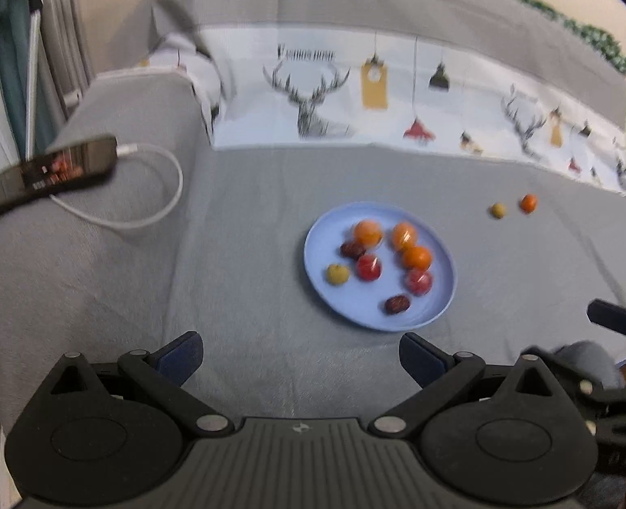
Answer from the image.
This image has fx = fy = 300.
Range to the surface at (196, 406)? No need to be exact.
65 mm.
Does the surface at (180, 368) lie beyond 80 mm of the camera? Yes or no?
Yes.
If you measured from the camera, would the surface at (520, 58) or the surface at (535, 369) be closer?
The surface at (535, 369).
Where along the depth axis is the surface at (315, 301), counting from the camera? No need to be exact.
346 mm.
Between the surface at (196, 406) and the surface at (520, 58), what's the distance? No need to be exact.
953 mm.
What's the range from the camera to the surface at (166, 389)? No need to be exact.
70 mm.
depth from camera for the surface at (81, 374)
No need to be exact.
67 mm.
